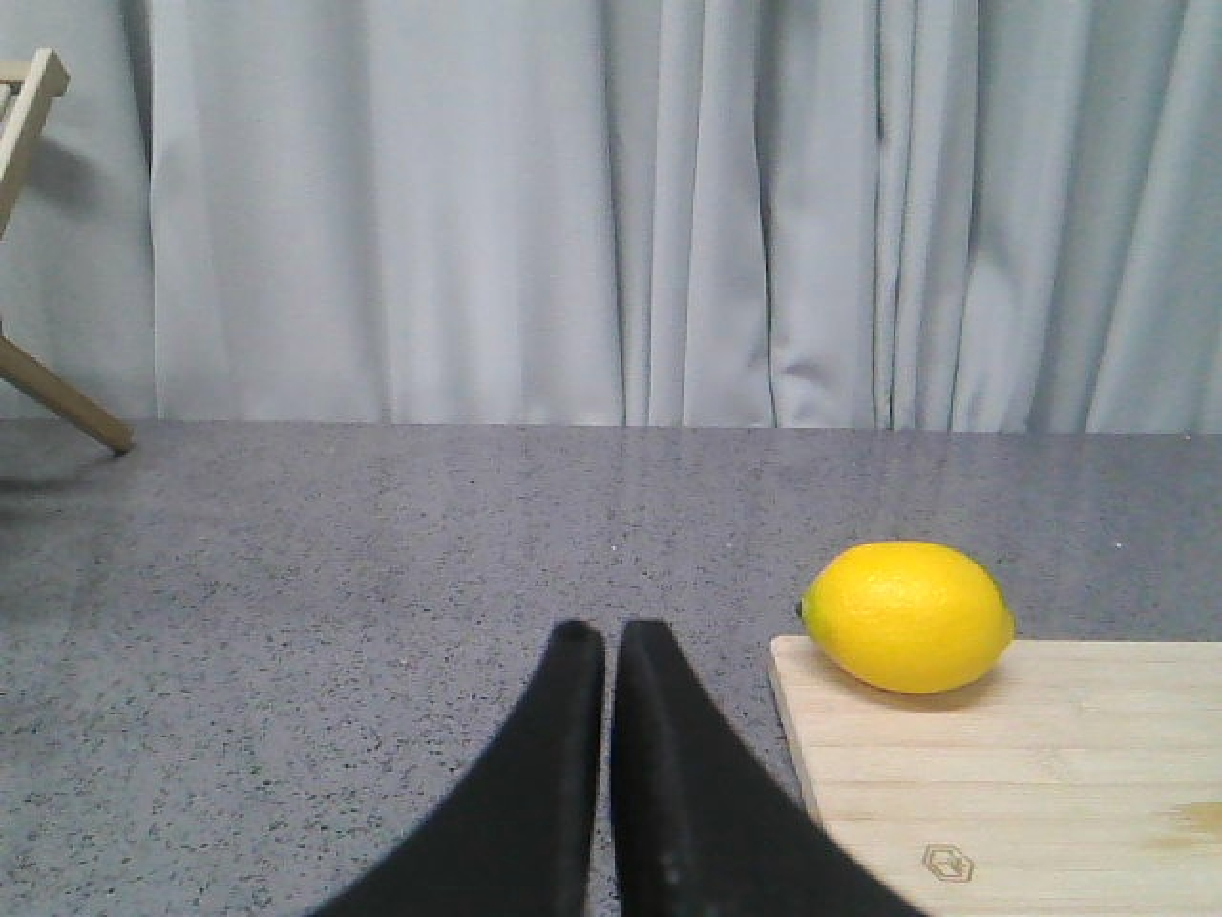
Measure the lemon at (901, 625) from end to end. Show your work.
Physical span ≈ 7.2 cm
Edges: (860, 680), (958, 551)
Apparent span = √((958 - 860)² + (680 - 551)²) = 162 px
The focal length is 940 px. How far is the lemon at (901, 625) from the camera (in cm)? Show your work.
Depth = focal length × physical span / apparent span = 940 × 7.2 / 162 = 41.8 cm
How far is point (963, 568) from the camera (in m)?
0.413
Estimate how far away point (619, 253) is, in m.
0.732
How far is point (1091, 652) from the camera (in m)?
0.462
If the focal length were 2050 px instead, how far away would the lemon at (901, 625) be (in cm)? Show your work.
Depth = focal length × physical span / apparent span = 2050 × 7.2 / 162 = 91.1 cm
